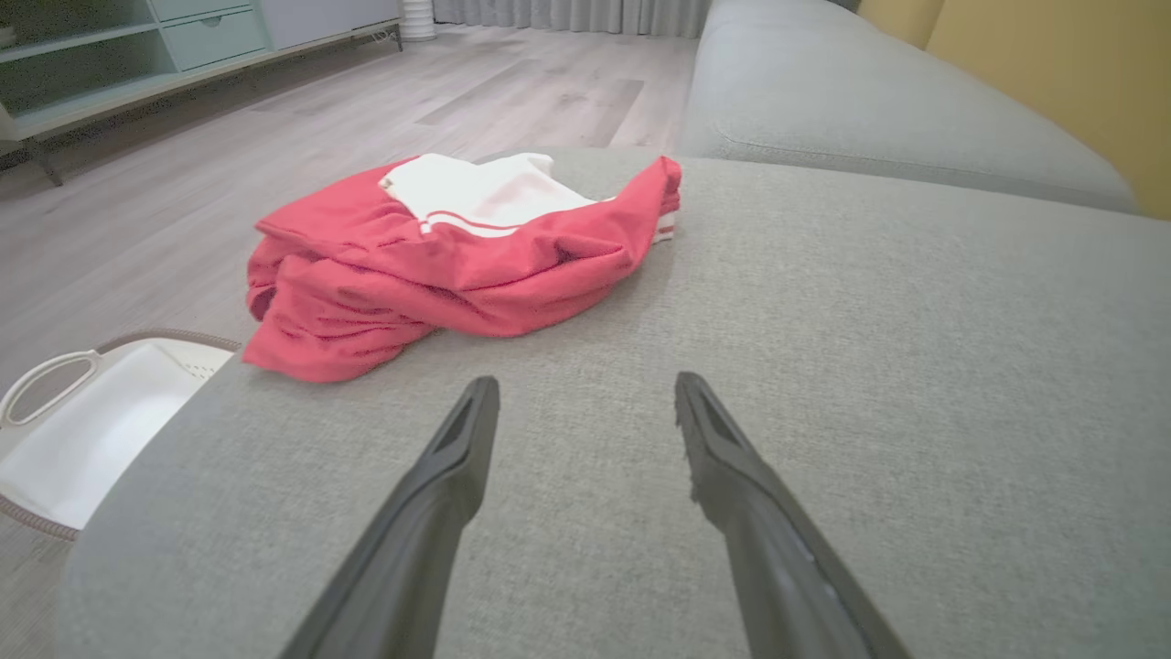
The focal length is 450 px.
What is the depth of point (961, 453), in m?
0.169
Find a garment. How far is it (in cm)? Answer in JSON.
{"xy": [363, 280], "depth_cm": 19.5}
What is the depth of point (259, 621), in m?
0.143
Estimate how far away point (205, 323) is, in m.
0.787
